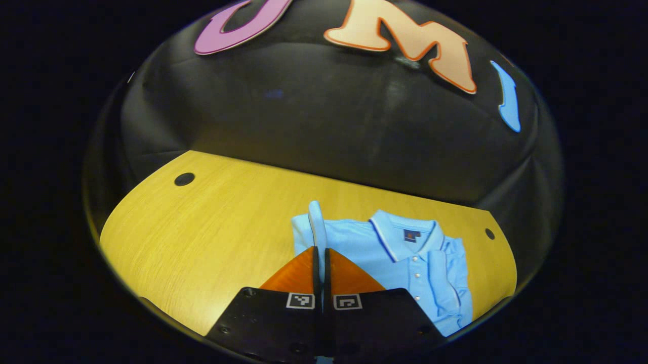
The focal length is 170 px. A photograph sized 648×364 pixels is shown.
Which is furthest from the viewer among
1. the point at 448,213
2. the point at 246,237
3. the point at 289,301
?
the point at 448,213

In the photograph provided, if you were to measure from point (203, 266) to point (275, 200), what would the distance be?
6.80 inches

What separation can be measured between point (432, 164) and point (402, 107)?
161mm

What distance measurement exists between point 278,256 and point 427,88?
1.307ft

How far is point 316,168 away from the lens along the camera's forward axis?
35.6 centimetres

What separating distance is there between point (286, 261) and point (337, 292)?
0.125 meters

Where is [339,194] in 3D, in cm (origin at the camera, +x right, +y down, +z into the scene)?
(3.1, 2.3, 31.4)

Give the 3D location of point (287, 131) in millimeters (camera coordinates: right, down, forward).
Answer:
(-74, -120, 302)

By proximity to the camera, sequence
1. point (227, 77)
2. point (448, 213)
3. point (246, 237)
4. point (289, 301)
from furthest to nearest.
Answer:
point (448, 213)
point (227, 77)
point (246, 237)
point (289, 301)

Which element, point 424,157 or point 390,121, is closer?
point 390,121

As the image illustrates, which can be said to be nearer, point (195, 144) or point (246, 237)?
point (246, 237)

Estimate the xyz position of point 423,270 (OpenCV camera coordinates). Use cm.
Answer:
(15.5, 15.2, 18.3)

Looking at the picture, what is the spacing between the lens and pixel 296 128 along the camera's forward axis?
0.296 m

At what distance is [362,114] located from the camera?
26.5 centimetres

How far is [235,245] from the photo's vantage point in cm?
17.6

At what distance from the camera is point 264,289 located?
6.3 centimetres

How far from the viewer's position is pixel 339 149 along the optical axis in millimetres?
320

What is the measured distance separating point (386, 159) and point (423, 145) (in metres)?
0.092

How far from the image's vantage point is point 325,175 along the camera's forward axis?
0.368 meters

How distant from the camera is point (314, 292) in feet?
0.229

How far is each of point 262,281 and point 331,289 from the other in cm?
11.7

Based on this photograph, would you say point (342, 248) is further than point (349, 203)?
No

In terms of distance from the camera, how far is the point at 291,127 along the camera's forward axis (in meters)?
0.295
